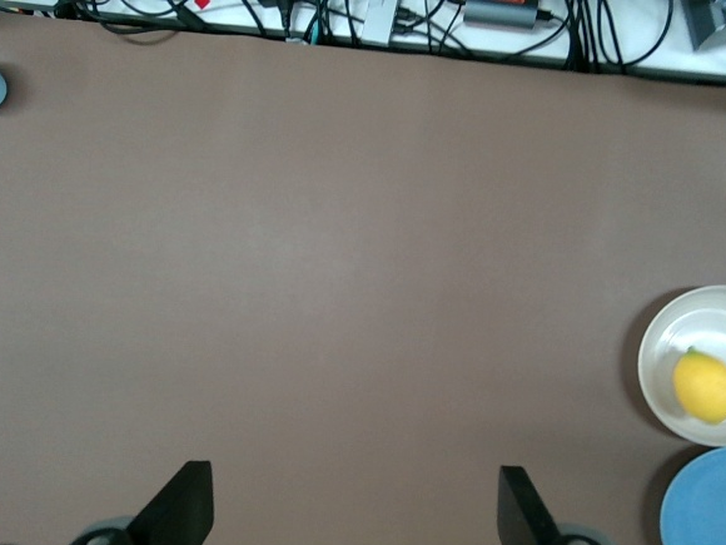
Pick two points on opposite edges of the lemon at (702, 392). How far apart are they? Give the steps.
Actual span ≈ 7.4 cm
Endpoints: (689, 413), (723, 362)
Span in the image = √((723 - 689)² + (413 - 362)²) = 61 px
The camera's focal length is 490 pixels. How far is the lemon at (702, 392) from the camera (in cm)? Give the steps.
Distance from the camera = focal length · actual span / span in the image = 490 · 7.4 / 61 = 59.4 cm
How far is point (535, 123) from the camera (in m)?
0.643
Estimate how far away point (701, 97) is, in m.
0.626
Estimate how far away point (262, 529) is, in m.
0.662
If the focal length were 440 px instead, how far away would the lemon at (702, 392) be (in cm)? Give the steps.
Distance from the camera = focal length · actual span / span in the image = 440 · 7.4 / 61 = 53.4 cm
